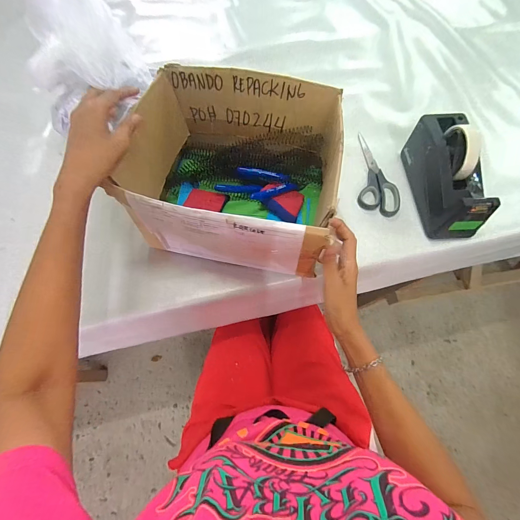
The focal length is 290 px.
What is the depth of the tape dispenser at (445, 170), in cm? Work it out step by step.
Edge pixels: (430, 114), (468, 238)
Actual size: about 22.2 cm
Size in pixels = sqrt((468 - 430)^2 + (238 - 114)^2) = 130 px
Depth = focal length * actual size / size in pixels = 290 * 22.2 / 130 = 49.5 cm
